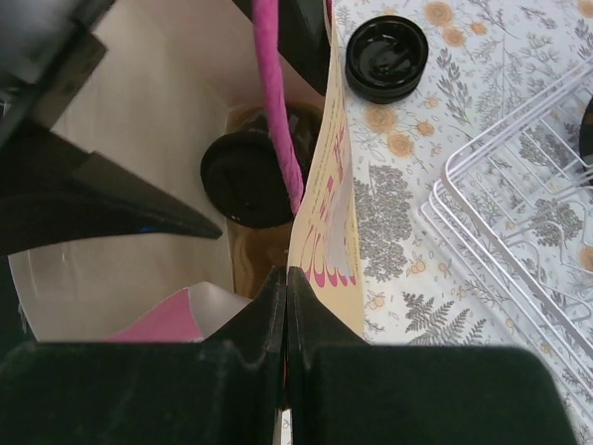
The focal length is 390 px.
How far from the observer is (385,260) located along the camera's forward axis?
416 mm

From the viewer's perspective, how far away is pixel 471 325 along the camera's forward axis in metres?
0.403

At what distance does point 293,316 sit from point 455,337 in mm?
356

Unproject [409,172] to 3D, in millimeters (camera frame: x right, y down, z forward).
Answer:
(129, -57, 446)

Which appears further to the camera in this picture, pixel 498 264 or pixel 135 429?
pixel 498 264

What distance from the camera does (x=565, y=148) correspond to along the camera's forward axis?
1.532 feet

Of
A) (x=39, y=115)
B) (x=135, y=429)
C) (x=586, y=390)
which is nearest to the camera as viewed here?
(x=135, y=429)

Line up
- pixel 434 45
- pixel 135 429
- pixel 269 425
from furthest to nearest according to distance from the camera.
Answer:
pixel 434 45
pixel 269 425
pixel 135 429

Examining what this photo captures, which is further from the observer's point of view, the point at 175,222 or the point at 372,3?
the point at 372,3

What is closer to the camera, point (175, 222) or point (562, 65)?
point (175, 222)

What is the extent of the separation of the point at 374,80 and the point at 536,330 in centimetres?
31.7

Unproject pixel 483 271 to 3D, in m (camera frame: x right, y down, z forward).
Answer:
(0.201, 0.053, 0.419)

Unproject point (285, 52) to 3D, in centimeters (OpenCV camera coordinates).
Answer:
(-0.5, -7.0, 16.0)

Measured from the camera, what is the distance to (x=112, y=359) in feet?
0.108

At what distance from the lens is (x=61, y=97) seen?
0.409ft

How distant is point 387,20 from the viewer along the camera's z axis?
43.6cm

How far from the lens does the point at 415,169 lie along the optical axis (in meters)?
0.448

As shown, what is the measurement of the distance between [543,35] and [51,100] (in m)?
0.602

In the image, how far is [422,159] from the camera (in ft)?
1.483

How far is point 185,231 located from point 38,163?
0.204ft

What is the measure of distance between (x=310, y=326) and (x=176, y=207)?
0.092 m

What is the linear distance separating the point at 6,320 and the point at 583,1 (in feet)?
2.626

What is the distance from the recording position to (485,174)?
0.452 meters
